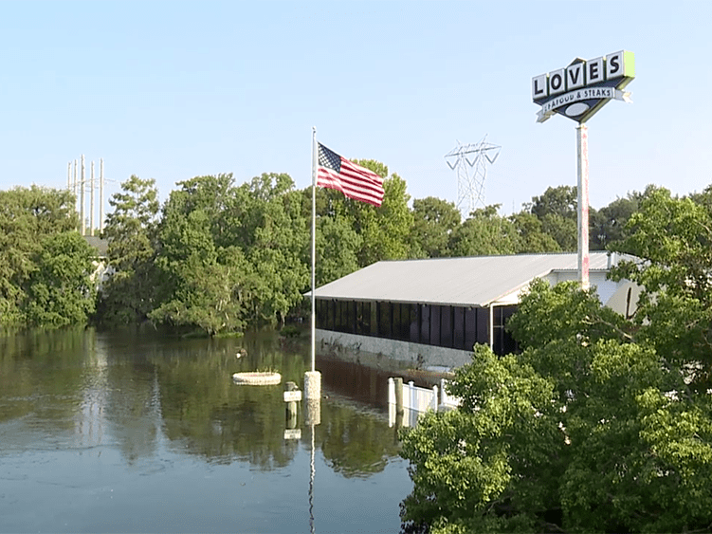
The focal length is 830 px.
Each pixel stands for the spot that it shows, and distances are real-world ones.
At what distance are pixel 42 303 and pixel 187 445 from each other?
154ft

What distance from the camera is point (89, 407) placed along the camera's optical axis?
29435 millimetres

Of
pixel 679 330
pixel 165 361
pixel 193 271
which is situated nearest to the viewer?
pixel 679 330

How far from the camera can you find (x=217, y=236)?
65693 mm

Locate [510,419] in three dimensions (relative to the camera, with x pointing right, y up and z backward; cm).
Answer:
(265, -262, -1418)

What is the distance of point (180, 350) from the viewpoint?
48.8 m

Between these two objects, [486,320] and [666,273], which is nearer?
[666,273]

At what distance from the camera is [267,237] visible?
6250 centimetres

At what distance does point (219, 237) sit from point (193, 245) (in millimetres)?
3020

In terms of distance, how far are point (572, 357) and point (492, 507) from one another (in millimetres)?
3183

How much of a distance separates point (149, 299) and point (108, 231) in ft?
23.0

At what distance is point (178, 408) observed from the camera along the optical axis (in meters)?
29.4

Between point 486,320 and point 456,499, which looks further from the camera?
point 486,320

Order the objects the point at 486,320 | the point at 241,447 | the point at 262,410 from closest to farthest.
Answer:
the point at 241,447 < the point at 262,410 < the point at 486,320

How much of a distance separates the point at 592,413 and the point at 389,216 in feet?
196

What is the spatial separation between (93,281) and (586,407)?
63201 millimetres

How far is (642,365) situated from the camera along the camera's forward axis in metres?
13.4

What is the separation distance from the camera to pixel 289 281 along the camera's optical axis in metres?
61.8

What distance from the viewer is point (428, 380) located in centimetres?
3470

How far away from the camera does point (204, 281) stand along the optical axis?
57758 mm

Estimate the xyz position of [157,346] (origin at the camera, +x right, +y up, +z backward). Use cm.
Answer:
(-1223, -491, -5094)

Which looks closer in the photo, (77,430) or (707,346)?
(707,346)

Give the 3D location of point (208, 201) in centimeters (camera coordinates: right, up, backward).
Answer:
(-1221, 540, -6812)
